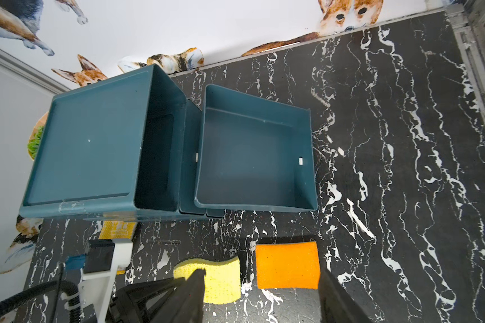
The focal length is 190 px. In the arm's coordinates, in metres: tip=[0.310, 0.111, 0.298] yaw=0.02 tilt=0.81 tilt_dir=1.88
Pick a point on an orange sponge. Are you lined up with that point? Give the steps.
Orange sponge: pixel (287, 262)
Spot straight below the gripper: (305, 247)
Offset right in the image ~ -0.032 m
Offset up in the image ~ -0.024 m
Image right, in the arm's axes = (cos(yaw), sin(yaw)) = (cos(0.02), sin(0.02)) = (1.000, 0.020)
Image up, in the arm's axes = (-sin(yaw), cos(yaw)) = (-0.020, 1.000)
Move = offset right * image right + offset up * image up = -0.032 * (1.000, 0.020) + (-0.024) * (-0.020, 1.000) = (-0.032, -0.025) m
Target = tip + move = (0.310, 0.111) + (-0.032, -0.025) = (0.278, 0.086) m
Length of the move = sqrt((-0.032)**2 + (-0.025)**2) = 0.041 m
Lined up (within 0.02 m)? 0.041 >= 0.02, so no
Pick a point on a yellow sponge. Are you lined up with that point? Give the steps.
Yellow sponge: pixel (222, 279)
Spot straight below the gripper: (305, 247)
Offset right in the image ~ -0.143 m
Offset up in the image ~ -0.050 m
Image right, in the arm's axes = (cos(yaw), sin(yaw)) = (cos(0.02), sin(0.02)) = (1.000, 0.020)
Image up, in the arm's axes = (-sin(yaw), cos(yaw)) = (-0.020, 1.000)
Move = offset right * image right + offset up * image up = -0.143 * (1.000, 0.020) + (-0.050) * (-0.020, 1.000) = (-0.142, -0.053) m
Target = tip + move = (0.310, 0.111) + (-0.142, -0.053) = (0.168, 0.058) m
Length of the move = sqrt((-0.142)**2 + (-0.053)**2) = 0.152 m
Lined up (within 0.02 m)? 0.152 >= 0.02, so no
